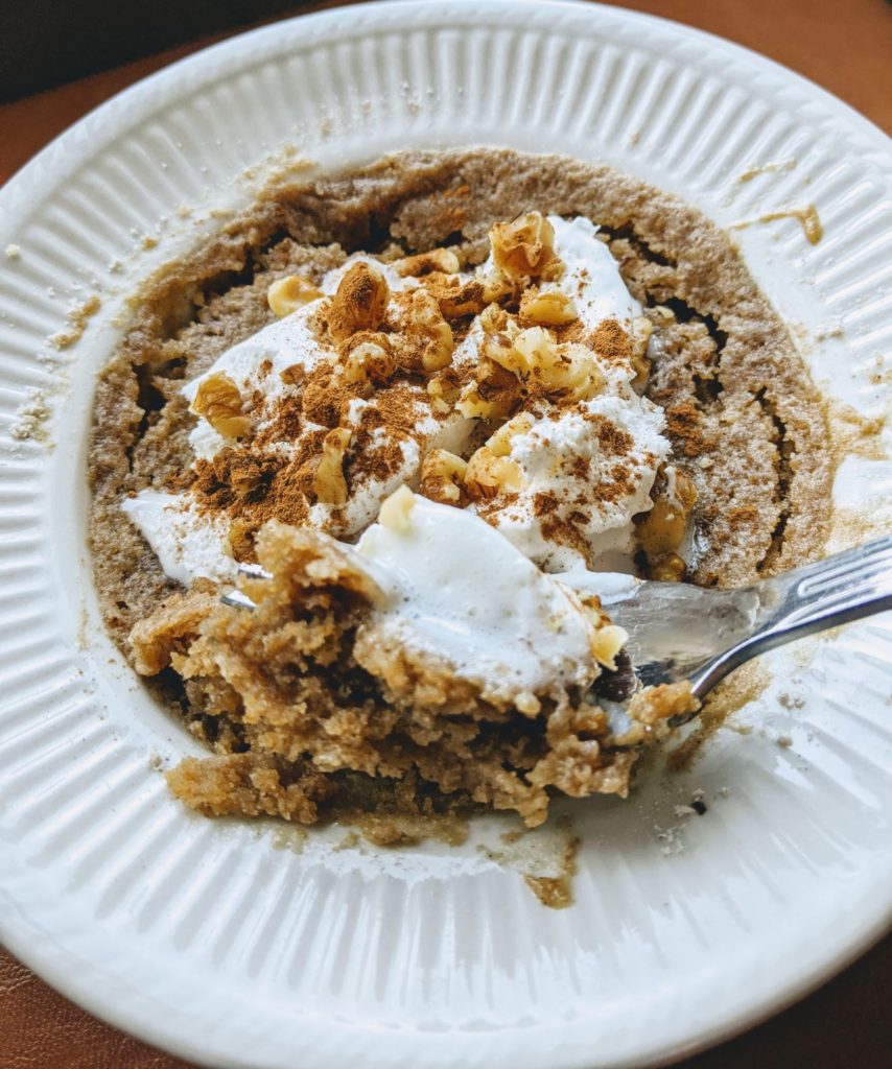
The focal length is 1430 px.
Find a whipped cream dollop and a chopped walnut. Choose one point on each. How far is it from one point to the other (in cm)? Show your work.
Whipped cream dollop: at (542, 451), depth ≈ 28.1 cm
Chopped walnut: at (426, 332), depth ≈ 30.0 cm
Difference in the image plane ≈ 3.5 cm
Depth difference = 30.0 - 28.1 = 1.9 cm
Distance = sqrt(difference in the image plane^2 + depth difference^2) = sqrt(3.5^2 + 1.9^2) = 4.0 cm
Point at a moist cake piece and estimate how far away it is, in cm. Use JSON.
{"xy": [460, 418], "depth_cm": 29.4}
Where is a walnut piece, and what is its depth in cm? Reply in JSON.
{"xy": [331, 468], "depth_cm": 28.2}
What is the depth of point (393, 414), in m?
0.291
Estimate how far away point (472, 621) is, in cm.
25.5
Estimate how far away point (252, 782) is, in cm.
26.6
